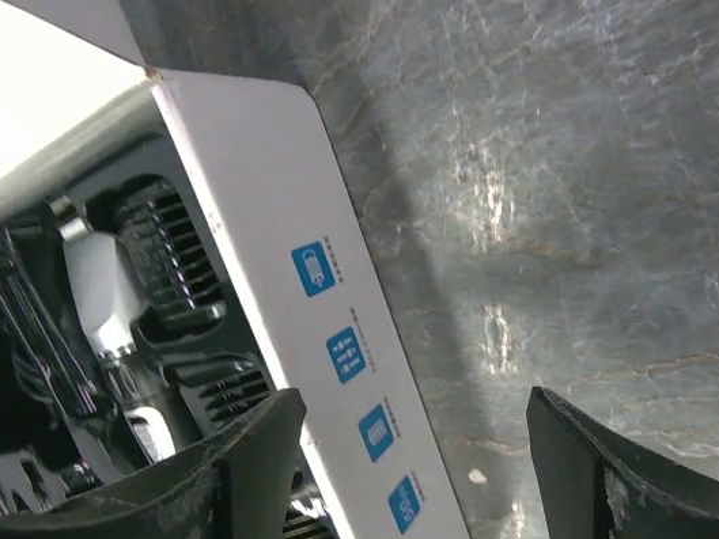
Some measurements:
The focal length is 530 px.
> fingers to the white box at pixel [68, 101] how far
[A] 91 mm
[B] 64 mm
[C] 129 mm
[C]
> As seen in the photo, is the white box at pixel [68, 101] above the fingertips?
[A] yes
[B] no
[A]
